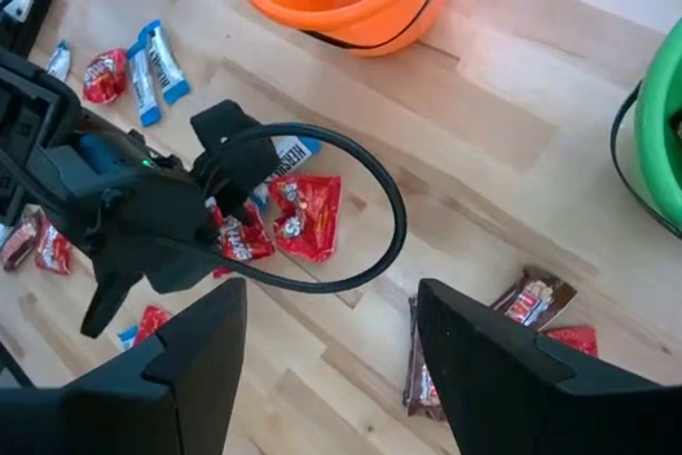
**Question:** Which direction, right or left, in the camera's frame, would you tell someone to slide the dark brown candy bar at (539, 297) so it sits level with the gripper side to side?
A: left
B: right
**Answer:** A: left

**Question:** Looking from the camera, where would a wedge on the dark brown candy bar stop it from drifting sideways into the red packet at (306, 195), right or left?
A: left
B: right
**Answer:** A: left

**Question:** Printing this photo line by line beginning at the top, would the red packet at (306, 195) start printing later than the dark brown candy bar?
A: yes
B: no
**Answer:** B: no

